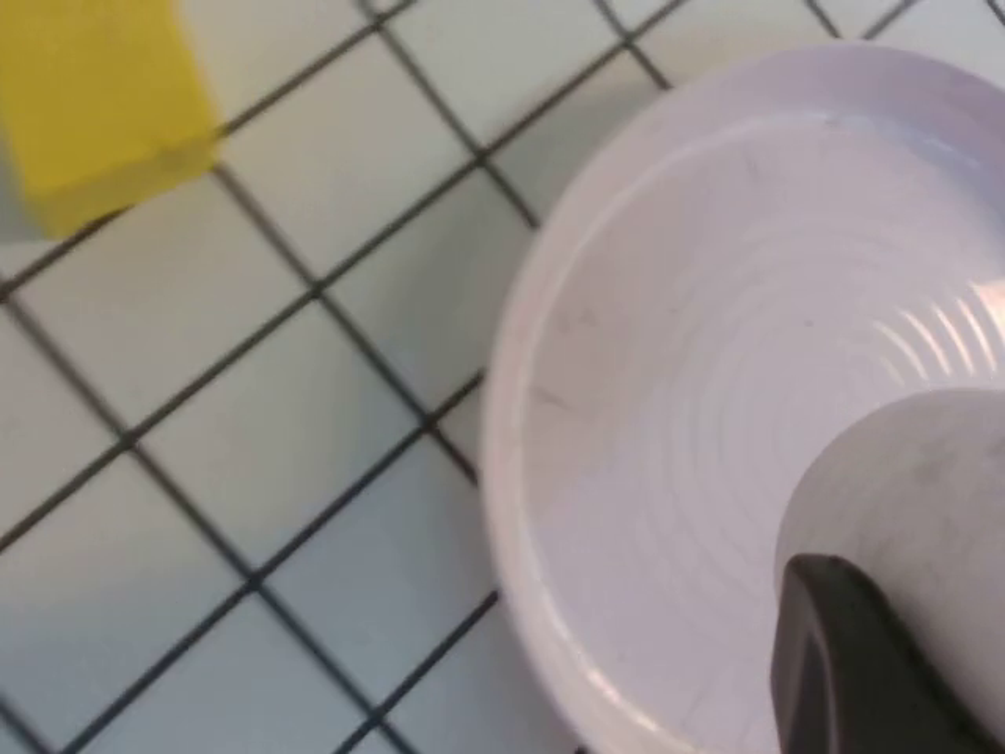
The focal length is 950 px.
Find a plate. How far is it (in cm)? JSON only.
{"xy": [658, 377], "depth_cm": 26.0}
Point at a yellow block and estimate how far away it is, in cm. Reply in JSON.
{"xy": [104, 102], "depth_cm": 21.2}
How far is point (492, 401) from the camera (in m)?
0.24
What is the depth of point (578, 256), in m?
0.26
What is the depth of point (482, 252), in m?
0.26
